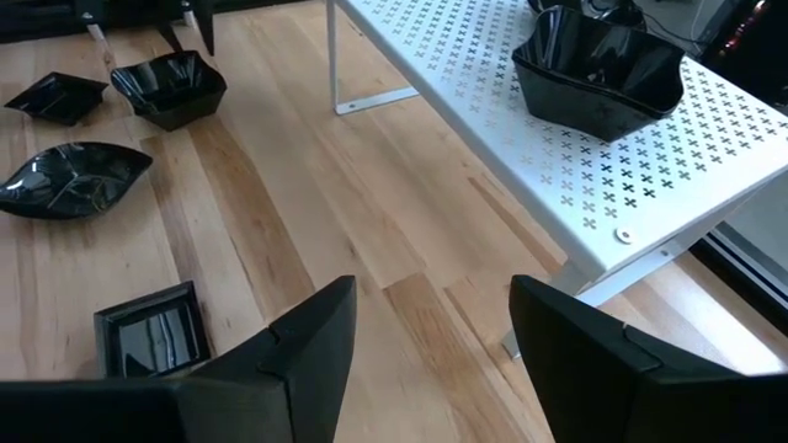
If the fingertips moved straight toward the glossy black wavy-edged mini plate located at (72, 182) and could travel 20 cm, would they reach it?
No
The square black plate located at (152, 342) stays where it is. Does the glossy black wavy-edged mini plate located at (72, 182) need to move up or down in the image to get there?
Down
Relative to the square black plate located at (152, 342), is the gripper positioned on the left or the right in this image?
Right
